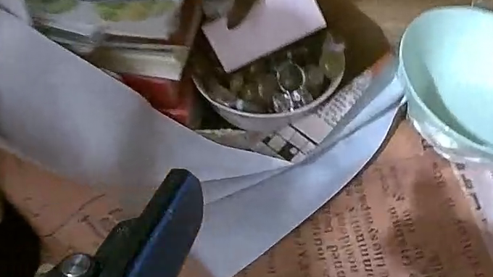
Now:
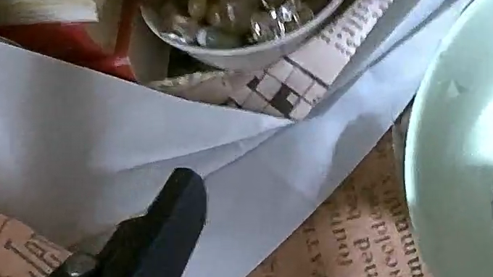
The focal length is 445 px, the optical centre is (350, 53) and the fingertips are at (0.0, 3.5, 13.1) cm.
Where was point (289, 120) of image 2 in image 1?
[290, 163]
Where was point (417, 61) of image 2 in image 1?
[374, 138]
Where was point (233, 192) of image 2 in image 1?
[246, 207]
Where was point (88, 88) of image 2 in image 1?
[158, 125]
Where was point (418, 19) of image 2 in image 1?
[377, 110]
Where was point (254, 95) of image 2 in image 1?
[266, 147]
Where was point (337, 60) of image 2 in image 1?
[325, 129]
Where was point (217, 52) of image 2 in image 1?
[247, 114]
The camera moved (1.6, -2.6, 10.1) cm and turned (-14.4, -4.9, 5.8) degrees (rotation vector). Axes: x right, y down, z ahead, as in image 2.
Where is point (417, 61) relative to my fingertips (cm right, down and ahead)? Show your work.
Same point in image 1: (374, 138)
Lens distortion: small
With the camera's turn undone = (374, 138) rotated by (14.4, 4.9, -5.8) degrees = (415, 21)
Parallax in y = 21 - 61 = -40 px
Pixels from centre = 21 - 53 = -32 px
Depth = (focal length × move down - pixels from centre × move ahead) / parallax = (445 × (-2.6) - (-32) × 10.1) / (-40) = (-1157 - (-323.2)) / (-40) = -833.8 / (-40) = 20.8 cm
Right of the camera = (x - centre x) × depth / focal length = (417 - 350) × 20.8 / 445 = 3.1 cm
Down from the camera = (y - centre y) × depth / focal length = (61 - 53) × 20.8 / 445 = 0.4 cm
Offset = (right, down, depth) - fingertips = (3.1, 0.4, 20.8) - (0.0, 3.5, 13.1) = (3.1, -3.1, 7.7) cm
If I closed now, would that point be between the fingertips? no
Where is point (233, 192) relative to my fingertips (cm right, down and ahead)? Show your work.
Same point in image 1: (246, 207)
Lens distortion: noticeable, but triangulation still works here
With the camera's turn undone = (246, 207) rotated by (14.4, 4.9, -5.8) degrees = (299, 95)
Parallax in y = 95 - 192 = -97 px
Pixels from centre = 95 - 53 = 42 px
Depth = (focal length × move down - pixels from centre × move ahead) / parallax = (445 × (-2.6) - 42 × 10.1) / (-97) = (-1157 - 424.2) / (-97) = -1581.2 / (-97) = 16.3 cm
Right of the camera ≈ -4.6 cm
Down from the camera ≈ 5.4 cm
Offset = (right, down, depth) - fingertips = (-4.6, 5.4, 16.3) - (0.0, 3.5, 13.1) = (-4.6, 1.9, 3.2) cm
If I closed now, would that point be between the fingertips? no
